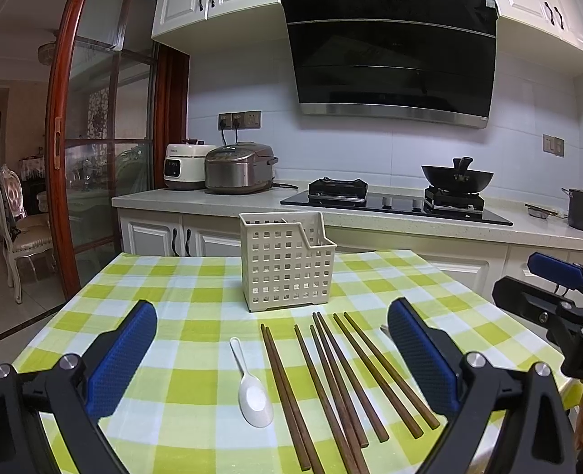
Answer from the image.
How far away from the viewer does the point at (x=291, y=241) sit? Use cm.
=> Maybe 42.4 cm.
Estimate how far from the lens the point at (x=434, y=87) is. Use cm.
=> Around 95.6 cm.
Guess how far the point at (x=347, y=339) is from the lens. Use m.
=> The point at (x=347, y=339) sits about 0.379 m away.
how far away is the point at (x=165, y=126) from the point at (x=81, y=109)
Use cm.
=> Around 58.6 cm.
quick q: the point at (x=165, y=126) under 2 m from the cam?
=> yes
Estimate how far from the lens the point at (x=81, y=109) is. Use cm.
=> The camera is 91.1 cm from the point at (x=81, y=109).
